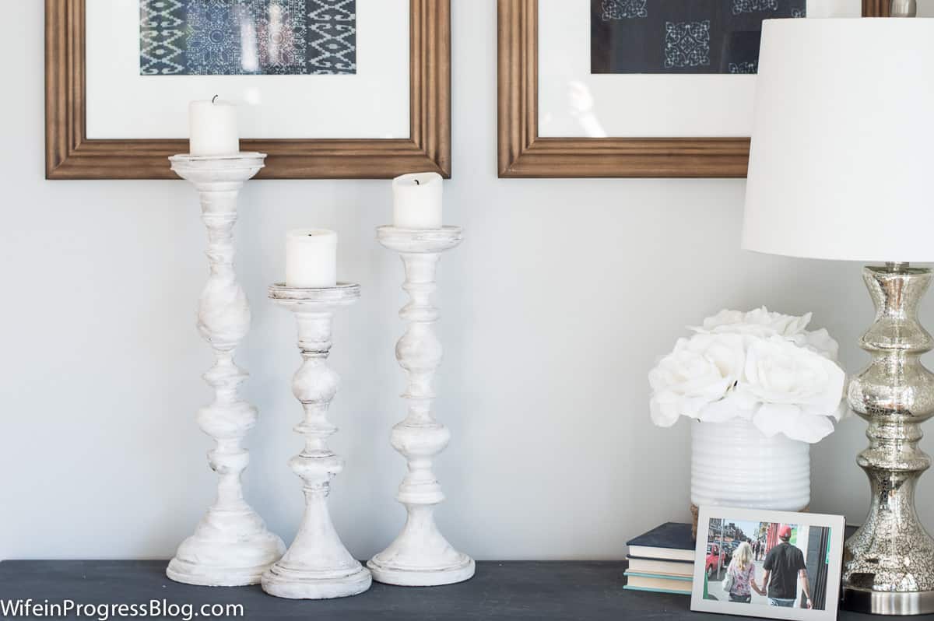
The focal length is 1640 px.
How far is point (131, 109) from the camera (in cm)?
229.2
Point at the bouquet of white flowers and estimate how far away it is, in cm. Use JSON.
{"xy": [753, 375], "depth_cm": 207.9}
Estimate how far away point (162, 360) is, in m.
2.341
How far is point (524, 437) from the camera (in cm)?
234.5
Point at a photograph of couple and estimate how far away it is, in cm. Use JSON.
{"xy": [767, 563], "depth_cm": 204.3}
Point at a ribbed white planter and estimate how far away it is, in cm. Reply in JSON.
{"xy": [748, 467], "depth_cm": 211.4}
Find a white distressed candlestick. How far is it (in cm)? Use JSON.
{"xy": [229, 415], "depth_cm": 221.5}
